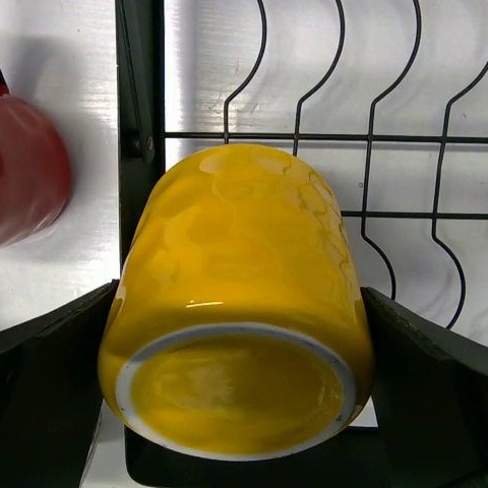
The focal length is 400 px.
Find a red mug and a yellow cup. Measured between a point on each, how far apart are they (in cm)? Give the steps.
Red mug: at (0, 163), depth ≈ 16.7 cm
Yellow cup: at (235, 355), depth ≈ 9.8 cm
Gap in the image plane ≈ 12.0 cm
Depth gap = 16.7 - 9.8 = 6.9 cm
Straight-line distance = sqrt(gap in the image plane^2 + depth gap^2) = sqrt(12.0^2 + 6.9^2) = 13.8 cm
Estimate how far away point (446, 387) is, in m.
0.08
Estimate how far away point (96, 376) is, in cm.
12.2
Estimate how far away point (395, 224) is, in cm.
22.5
